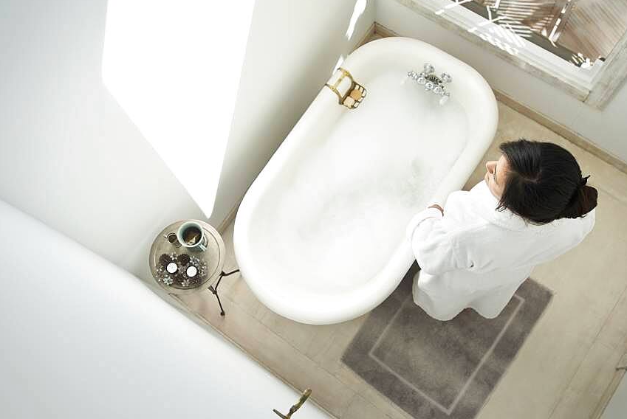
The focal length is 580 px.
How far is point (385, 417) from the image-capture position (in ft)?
7.69

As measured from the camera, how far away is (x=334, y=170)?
2.54 metres

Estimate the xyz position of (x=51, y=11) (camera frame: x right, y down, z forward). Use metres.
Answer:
(-0.50, -0.38, 1.10)

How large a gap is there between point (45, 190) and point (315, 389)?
1429 millimetres

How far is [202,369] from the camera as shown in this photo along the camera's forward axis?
1.30 metres

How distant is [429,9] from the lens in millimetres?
2573

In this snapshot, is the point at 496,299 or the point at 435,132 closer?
the point at 496,299

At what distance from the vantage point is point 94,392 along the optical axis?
2.71 ft

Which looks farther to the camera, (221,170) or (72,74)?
(221,170)

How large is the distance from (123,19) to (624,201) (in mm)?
2311

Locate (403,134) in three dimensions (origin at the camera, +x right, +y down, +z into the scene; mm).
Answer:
(409, -340, 2611)

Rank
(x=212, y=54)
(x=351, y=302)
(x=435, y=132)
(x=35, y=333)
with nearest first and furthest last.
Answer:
(x=35, y=333)
(x=212, y=54)
(x=351, y=302)
(x=435, y=132)

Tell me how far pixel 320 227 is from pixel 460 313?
2.33ft

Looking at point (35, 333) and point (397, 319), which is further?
point (397, 319)

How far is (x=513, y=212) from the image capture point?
4.74 feet

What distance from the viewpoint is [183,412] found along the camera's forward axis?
992mm

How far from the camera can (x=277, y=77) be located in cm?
227

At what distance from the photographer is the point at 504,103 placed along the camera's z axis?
9.24 ft

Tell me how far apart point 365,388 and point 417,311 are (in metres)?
0.39

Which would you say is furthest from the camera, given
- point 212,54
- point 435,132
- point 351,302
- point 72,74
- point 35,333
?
point 435,132

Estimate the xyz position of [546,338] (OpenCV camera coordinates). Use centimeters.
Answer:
(99, 55, 244)

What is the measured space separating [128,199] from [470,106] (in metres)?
1.53

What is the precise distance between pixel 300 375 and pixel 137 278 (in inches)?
32.3
